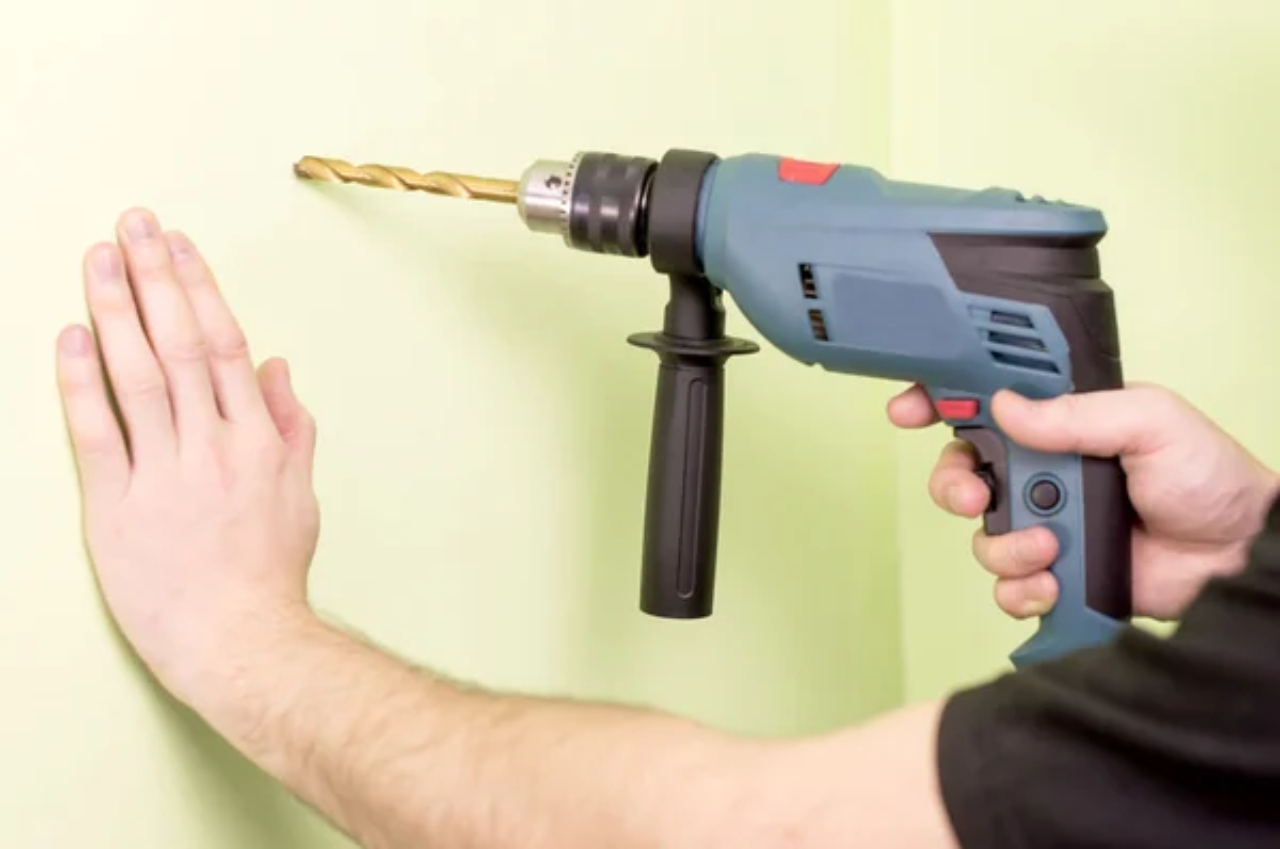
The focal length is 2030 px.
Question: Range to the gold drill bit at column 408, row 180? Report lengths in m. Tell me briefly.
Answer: The distance from the camera to the gold drill bit at column 408, row 180 is 0.815m.

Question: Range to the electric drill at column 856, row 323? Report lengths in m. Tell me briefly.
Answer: The distance from the camera to the electric drill at column 856, row 323 is 0.817m.

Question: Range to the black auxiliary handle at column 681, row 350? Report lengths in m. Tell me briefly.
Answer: The distance from the camera to the black auxiliary handle at column 681, row 350 is 0.848m.

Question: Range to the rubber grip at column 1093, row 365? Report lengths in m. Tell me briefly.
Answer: The distance from the camera to the rubber grip at column 1093, row 365 is 0.819m.

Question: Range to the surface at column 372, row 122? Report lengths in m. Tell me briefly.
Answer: The distance from the camera to the surface at column 372, row 122 is 0.826m.

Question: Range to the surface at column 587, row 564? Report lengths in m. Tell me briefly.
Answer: The distance from the camera to the surface at column 587, row 564 is 0.961m.

